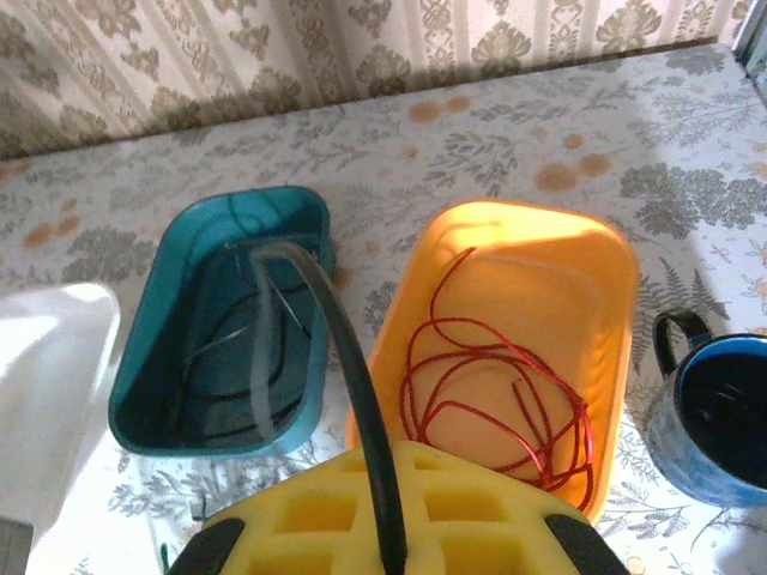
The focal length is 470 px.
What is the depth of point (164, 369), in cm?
41.0
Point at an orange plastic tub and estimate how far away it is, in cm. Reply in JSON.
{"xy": [549, 276], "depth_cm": 40.6}
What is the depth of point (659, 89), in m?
0.499
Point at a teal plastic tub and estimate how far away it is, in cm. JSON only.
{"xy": [180, 401], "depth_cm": 41.1}
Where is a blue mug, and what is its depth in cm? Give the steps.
Pixel: (707, 422)
Opposite edges: (706, 326), (706, 502)
Apparent size = 502 - 326 = 176 px
Actual size ~ 10.9 cm
Depth = focal length * actual size / apparent size = 470 * 10.9 / 176 = 29.1 cm
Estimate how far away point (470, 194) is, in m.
0.475
